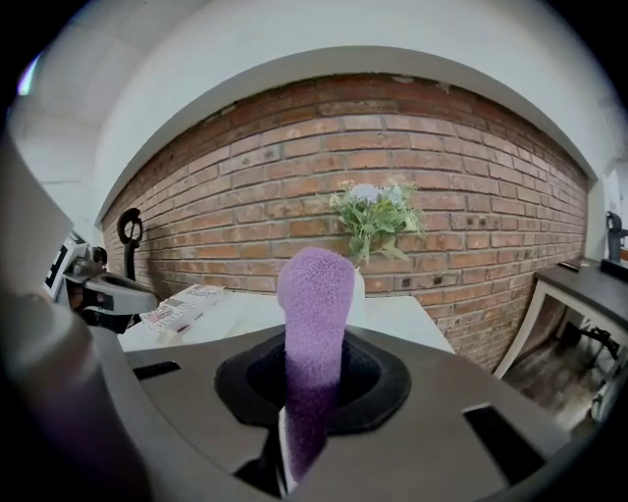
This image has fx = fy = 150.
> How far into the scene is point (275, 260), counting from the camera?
0.456m
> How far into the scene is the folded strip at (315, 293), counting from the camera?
0.075m
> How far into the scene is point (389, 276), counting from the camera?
0.405m
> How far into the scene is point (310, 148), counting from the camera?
0.373m
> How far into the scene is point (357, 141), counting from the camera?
0.348m
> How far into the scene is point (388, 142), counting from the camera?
0.334m
